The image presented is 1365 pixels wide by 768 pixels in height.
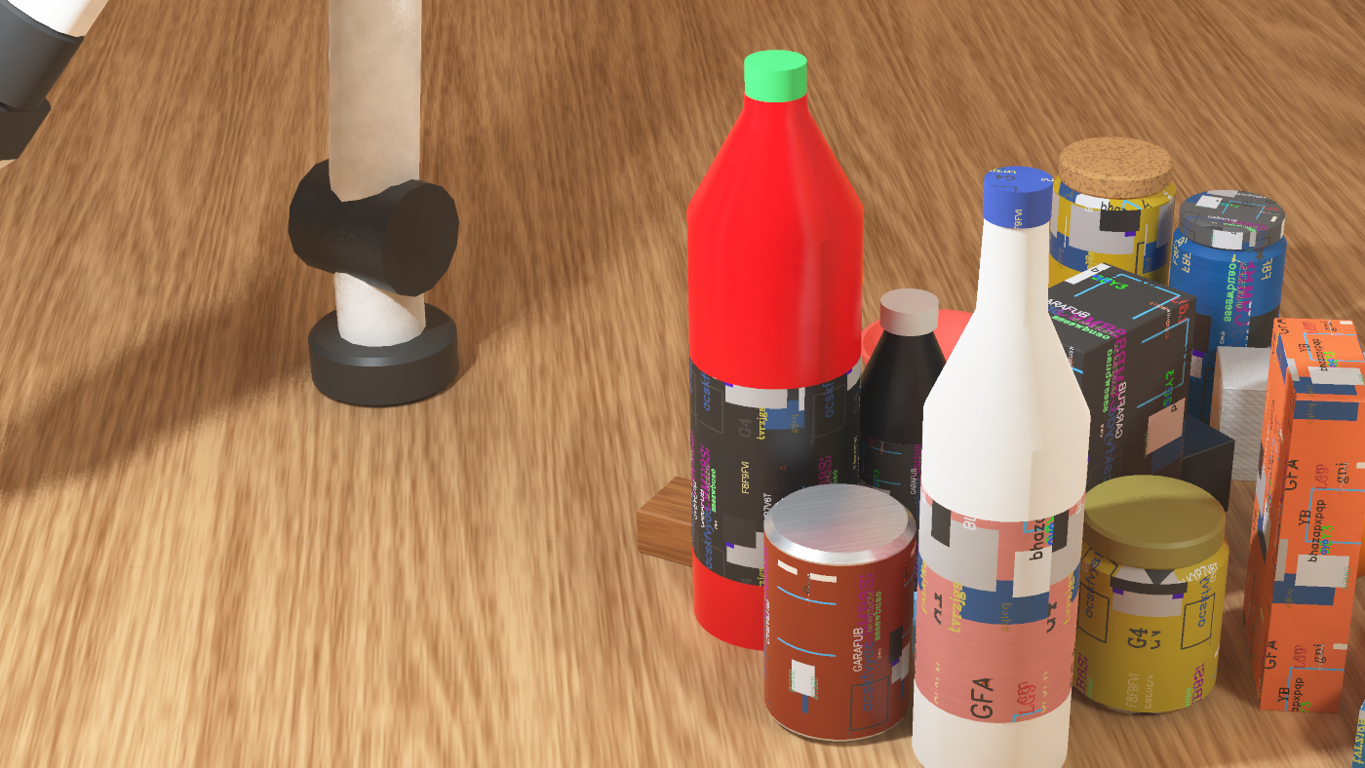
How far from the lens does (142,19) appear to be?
2.201 metres

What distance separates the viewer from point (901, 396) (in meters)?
1.242

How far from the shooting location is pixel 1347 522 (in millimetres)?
1158

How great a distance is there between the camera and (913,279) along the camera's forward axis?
1.675 m

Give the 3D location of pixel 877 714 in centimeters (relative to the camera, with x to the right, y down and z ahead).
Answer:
(9.6, 16.3, 118.6)

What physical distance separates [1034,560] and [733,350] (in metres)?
0.191

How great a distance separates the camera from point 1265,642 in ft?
3.944

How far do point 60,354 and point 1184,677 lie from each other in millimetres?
787

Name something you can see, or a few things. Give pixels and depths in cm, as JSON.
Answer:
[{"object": "can", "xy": [838, 612], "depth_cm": 115.3}, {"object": "box", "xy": [1306, 516], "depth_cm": 115.8}]

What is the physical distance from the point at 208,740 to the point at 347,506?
0.769ft

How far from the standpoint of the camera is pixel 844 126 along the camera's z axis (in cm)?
193.7

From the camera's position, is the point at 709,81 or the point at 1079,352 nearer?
the point at 1079,352

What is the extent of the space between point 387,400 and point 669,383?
179 millimetres

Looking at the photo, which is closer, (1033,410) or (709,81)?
(1033,410)

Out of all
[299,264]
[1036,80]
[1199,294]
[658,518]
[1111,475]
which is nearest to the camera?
[1111,475]

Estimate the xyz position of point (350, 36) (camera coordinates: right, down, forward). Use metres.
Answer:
(-0.198, -0.207, 1.438)

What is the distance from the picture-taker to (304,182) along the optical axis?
149.8cm

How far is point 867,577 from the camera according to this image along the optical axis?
1.146m
